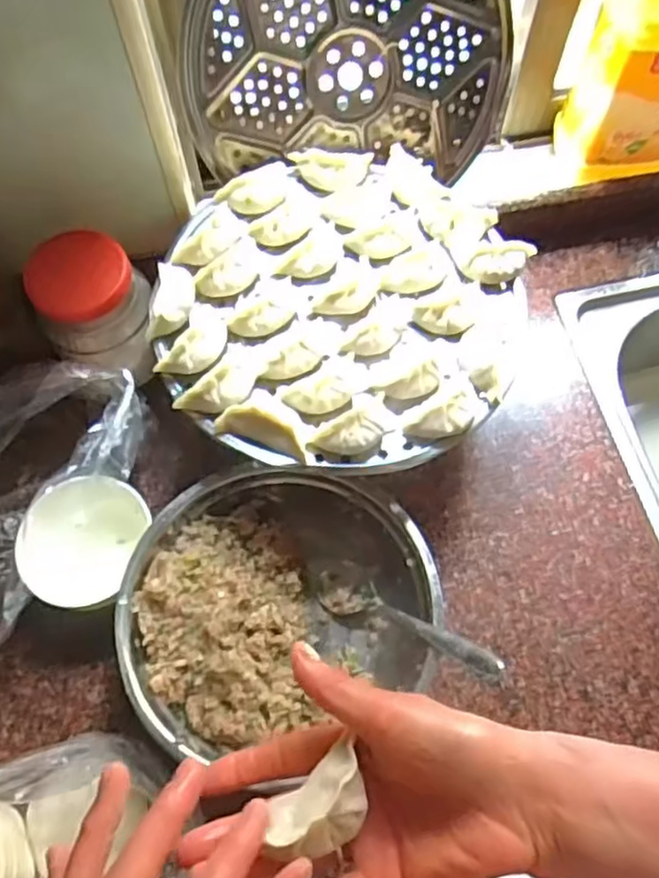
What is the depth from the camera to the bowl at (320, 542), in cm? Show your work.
Opposite edges: (114, 613), (444, 613)
Real size parallel to the image plane ≈ 26.7 cm
Size in pixels = 444 - 114 = 330 px
Focal length ≈ 680 px
Depth = focal length × real size / size in pixels = 680 × 26.7 / 330 = 55.0 cm
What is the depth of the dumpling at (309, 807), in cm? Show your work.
Opposite edges: (265, 853), (360, 770)
Real size parallel to the image plane ≈ 5.7 cm
Size in pixels = √((360 - 265)² + (853 - 770)²) = 126 px
Depth = focal length × real size / size in pixels = 680 × 5.7 / 126 = 30.8 cm
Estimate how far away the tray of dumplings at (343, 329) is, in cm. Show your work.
Opposite edges: (150, 307), (527, 307)
Real size parallel to the image plane ≈ 31.3 cm
Size in pixels = 527 - 150 = 377 px
Depth = focal length × real size / size in pixels = 680 × 31.3 / 377 = 56.5 cm
